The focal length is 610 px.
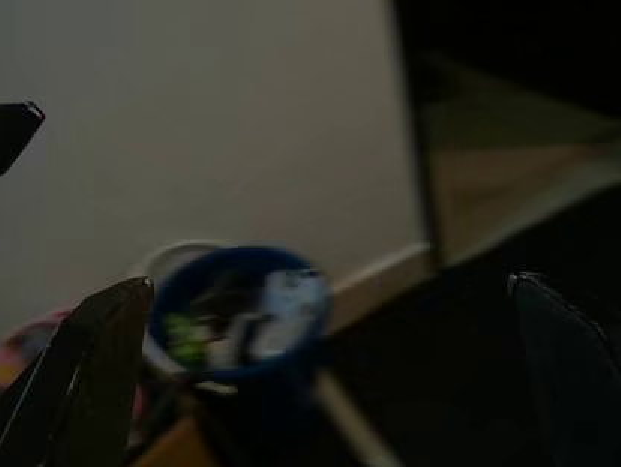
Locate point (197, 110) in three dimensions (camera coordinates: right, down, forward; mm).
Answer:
(-163, -178, 868)

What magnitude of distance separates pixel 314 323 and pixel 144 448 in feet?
0.93

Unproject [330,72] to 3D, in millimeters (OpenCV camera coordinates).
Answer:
(32, -247, 931)

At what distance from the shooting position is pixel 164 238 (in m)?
0.93

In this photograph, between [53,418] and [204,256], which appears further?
[204,256]

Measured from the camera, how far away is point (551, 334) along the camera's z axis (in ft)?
0.32

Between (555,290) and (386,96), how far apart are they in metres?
0.92

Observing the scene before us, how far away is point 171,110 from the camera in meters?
0.85

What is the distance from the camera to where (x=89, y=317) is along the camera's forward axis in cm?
9.3

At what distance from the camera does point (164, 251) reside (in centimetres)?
94.2

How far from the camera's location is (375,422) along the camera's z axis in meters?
1.00

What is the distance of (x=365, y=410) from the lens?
102.9 cm

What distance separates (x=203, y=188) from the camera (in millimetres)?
924

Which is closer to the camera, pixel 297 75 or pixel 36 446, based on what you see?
pixel 36 446

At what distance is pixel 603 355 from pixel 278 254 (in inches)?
34.21

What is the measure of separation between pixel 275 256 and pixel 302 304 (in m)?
0.10

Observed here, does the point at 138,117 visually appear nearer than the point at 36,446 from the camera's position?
No

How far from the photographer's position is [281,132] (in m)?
0.94

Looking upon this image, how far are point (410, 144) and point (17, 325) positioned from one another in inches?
27.19

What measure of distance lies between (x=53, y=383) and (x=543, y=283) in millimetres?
81

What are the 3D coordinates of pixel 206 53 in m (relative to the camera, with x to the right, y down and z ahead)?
(-0.146, -0.254, 0.843)
